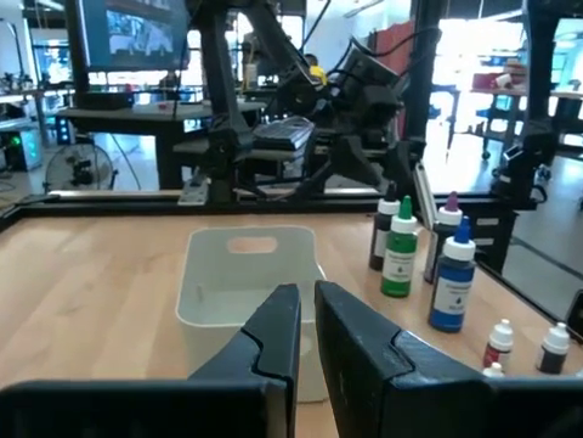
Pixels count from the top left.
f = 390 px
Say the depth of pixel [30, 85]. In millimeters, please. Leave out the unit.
3933

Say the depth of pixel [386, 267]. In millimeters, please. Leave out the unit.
478

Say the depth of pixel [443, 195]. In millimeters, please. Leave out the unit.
851

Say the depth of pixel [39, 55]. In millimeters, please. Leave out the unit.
4004

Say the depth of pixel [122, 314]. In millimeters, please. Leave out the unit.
425

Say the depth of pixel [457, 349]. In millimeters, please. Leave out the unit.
394

